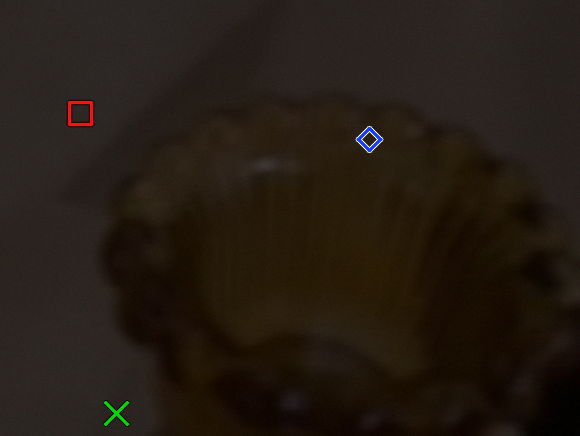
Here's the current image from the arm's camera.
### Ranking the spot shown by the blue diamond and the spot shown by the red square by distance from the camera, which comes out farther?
spot shown by the red square

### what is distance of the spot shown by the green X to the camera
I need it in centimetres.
17.3

